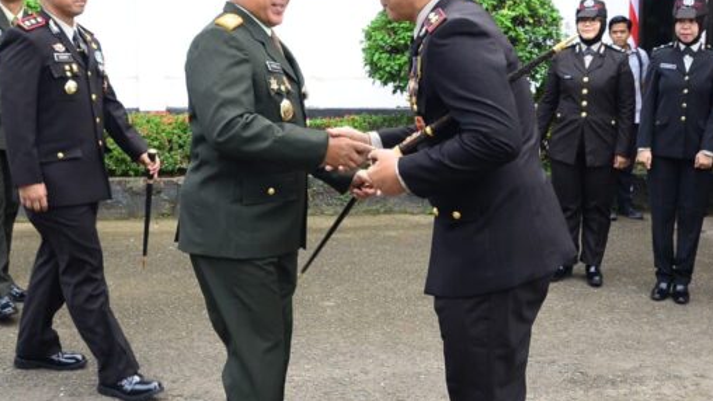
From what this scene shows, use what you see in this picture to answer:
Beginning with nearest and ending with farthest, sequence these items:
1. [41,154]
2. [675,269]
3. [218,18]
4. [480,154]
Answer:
[480,154] → [218,18] → [41,154] → [675,269]

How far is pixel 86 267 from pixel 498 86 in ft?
8.16

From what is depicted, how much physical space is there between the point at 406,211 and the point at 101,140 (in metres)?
4.74

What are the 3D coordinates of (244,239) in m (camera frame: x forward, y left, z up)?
(3.31, 0.38, -0.13)

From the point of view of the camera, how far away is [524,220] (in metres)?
2.85

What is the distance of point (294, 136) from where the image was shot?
10.1 feet

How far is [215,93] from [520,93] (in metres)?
0.99

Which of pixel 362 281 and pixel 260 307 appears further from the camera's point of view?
pixel 362 281

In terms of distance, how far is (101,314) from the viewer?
4395mm

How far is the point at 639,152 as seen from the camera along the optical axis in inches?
254

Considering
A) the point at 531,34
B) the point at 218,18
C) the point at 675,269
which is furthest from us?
the point at 531,34

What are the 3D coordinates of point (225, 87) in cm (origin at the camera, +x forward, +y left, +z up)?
(315, 43, 37)

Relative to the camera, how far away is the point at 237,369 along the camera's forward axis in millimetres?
3362

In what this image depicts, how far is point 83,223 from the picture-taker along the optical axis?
4.43m

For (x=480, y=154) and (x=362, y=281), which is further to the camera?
(x=362, y=281)

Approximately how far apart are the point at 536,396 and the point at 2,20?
3771 millimetres

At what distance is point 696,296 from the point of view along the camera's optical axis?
647 cm

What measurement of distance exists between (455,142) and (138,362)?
2.83 m

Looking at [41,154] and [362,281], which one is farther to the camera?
[362,281]

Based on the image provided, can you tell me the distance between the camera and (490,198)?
9.25 feet

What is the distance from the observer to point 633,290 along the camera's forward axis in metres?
6.55

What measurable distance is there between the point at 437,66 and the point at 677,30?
4.29 metres

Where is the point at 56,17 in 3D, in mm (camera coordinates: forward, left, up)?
(4508, 1384, 848)
